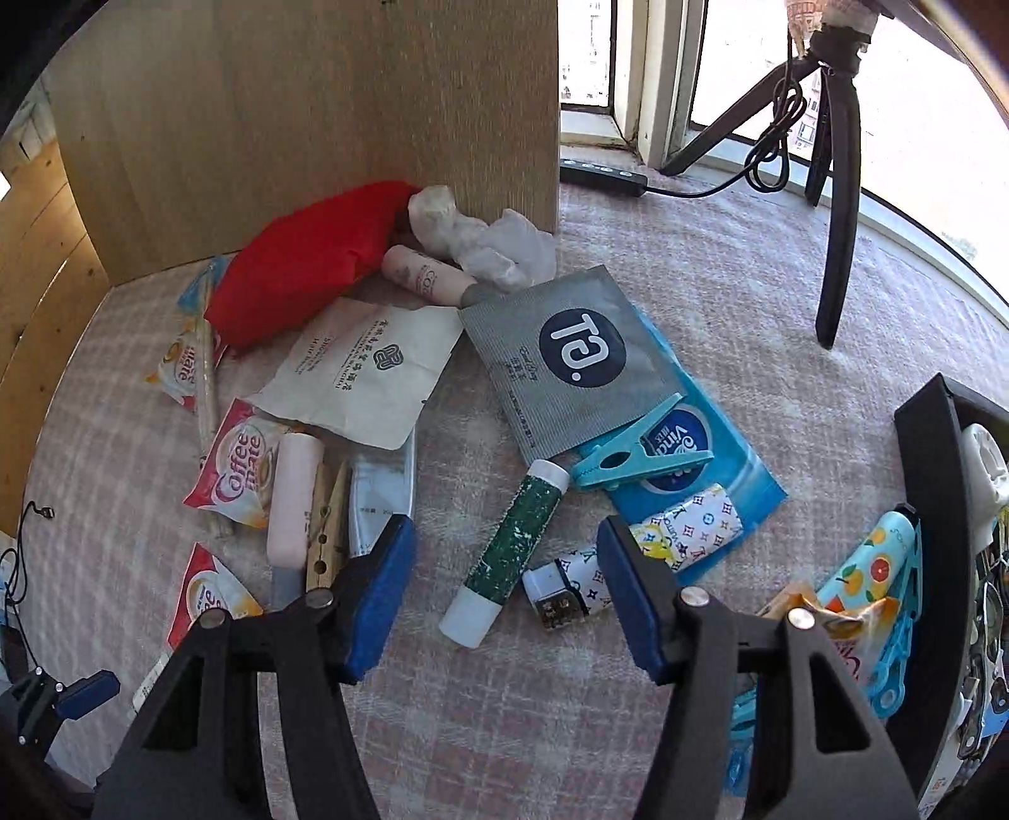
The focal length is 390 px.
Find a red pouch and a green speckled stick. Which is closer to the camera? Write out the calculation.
Red pouch: at (309, 258), depth ≈ 15.2 cm
Green speckled stick: at (509, 554), depth ≈ 12.3 cm
Comparison: 12.3 < 15.2
Closer: green speckled stick
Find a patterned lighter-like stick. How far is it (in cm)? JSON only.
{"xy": [695, 529], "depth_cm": 12.3}
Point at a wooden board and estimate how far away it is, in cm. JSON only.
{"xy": [316, 113], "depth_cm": 15.4}
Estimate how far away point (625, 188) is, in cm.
21.5
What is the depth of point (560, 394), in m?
0.152
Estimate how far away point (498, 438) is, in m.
0.157
